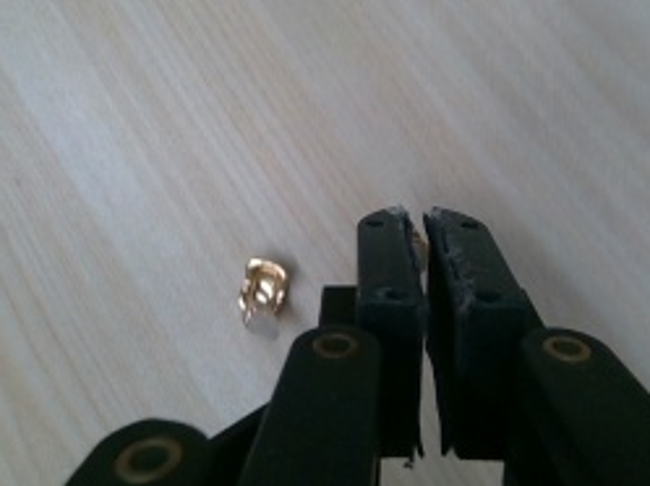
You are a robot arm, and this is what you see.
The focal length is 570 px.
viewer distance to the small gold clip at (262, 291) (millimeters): 124
